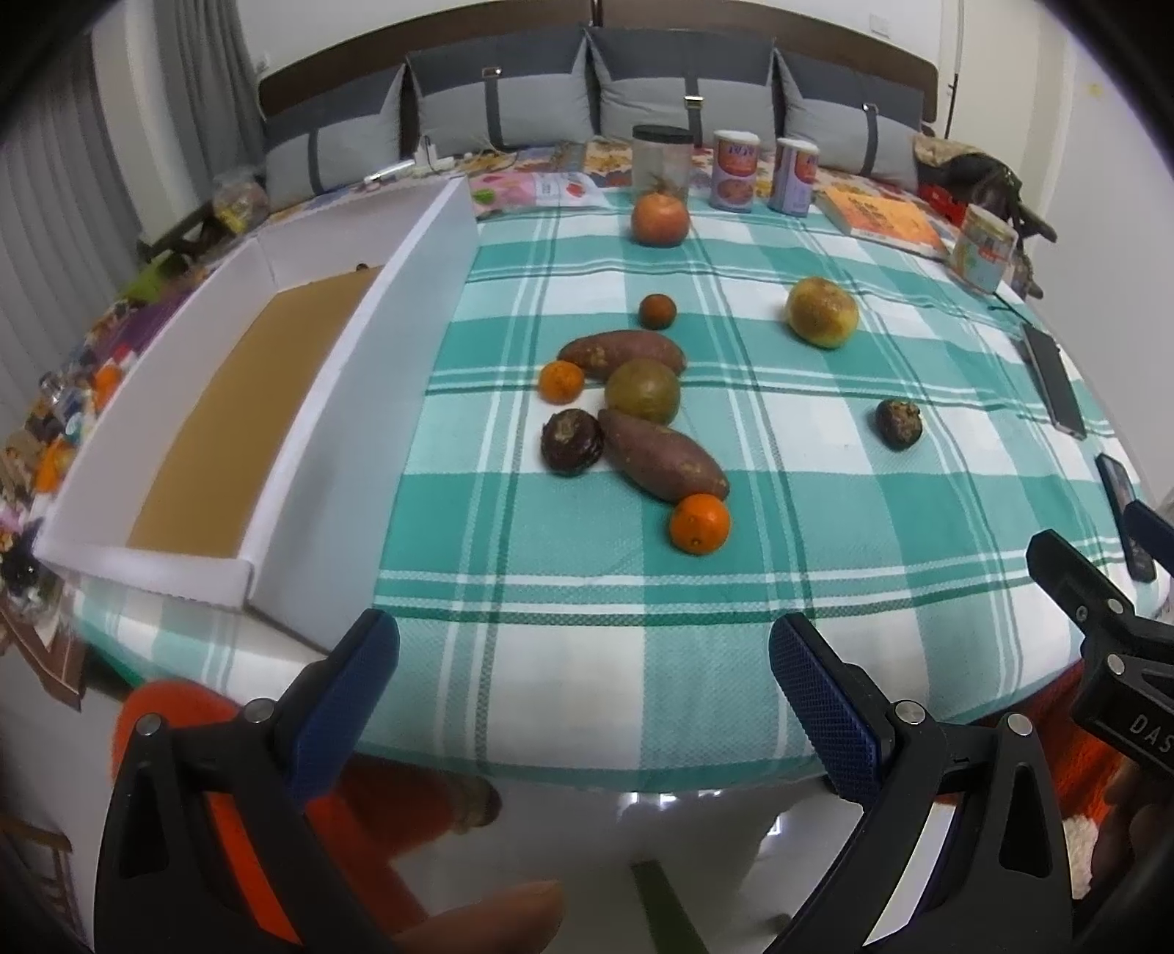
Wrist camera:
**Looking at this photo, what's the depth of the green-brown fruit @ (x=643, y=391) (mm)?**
roughly 268 millimetres

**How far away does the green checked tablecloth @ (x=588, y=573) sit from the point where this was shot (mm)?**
roughly 244 millimetres

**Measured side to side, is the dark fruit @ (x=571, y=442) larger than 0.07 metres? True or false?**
false

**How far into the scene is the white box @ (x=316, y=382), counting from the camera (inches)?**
roughly 7.9 inches

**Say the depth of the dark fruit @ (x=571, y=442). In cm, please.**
roughly 27.0 centimetres

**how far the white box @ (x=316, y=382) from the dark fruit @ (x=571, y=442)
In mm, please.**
roughly 150 millimetres

